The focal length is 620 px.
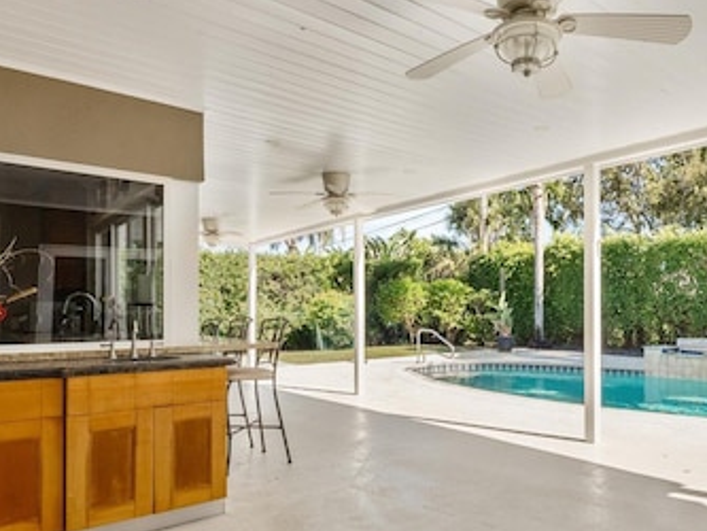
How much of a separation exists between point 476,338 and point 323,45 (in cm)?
1256

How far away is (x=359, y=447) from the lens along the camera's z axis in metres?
5.23

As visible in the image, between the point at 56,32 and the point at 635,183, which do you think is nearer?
the point at 56,32

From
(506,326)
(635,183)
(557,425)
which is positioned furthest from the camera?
(635,183)

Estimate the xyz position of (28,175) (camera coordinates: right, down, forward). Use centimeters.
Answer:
(-183, -50, 401)

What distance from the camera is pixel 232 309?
45.5ft

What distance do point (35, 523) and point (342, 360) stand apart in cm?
964

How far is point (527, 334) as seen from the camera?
1453 centimetres

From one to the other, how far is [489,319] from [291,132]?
34.9 ft

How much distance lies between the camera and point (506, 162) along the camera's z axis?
5724 mm

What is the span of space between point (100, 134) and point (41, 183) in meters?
0.46

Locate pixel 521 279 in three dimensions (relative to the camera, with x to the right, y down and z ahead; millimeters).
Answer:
(4164, 346, 14783)

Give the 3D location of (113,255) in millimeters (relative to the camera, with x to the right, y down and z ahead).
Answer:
(-1533, -46, 4443)

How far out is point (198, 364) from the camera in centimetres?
364

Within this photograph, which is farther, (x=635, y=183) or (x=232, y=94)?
(x=635, y=183)

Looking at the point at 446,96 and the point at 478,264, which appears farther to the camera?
the point at 478,264

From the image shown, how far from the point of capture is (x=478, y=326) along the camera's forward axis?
14991mm

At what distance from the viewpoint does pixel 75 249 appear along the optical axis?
4269 millimetres

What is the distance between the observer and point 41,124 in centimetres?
402

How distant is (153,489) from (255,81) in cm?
240

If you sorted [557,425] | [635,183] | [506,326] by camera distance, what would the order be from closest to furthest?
[557,425]
[506,326]
[635,183]

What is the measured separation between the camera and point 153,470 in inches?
137

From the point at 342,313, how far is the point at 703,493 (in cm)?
1159
